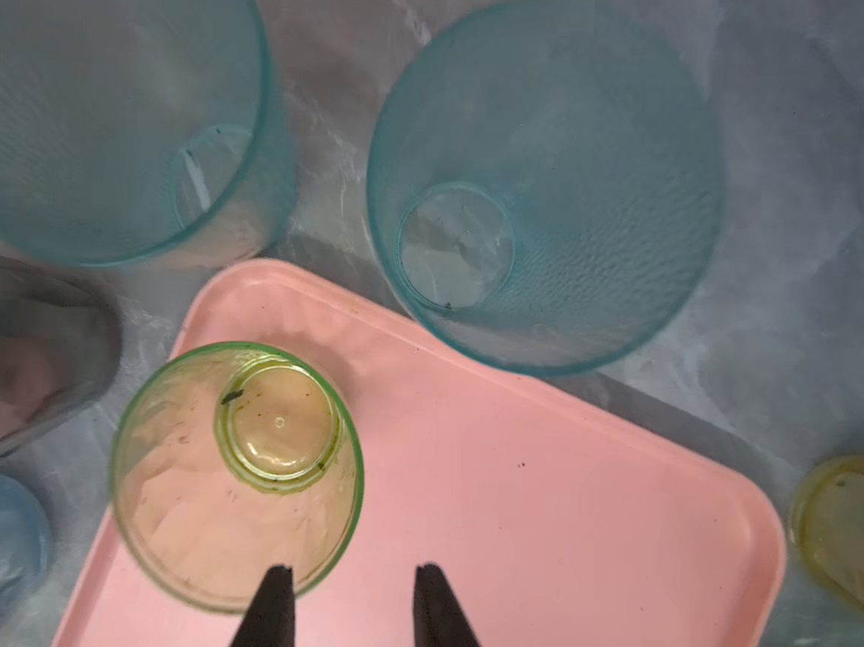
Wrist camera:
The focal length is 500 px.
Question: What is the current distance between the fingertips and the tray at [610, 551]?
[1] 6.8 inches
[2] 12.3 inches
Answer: 1

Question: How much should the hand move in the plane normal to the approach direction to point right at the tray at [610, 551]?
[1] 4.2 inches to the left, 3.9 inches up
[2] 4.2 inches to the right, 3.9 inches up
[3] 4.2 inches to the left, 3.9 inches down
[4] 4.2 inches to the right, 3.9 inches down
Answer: 4

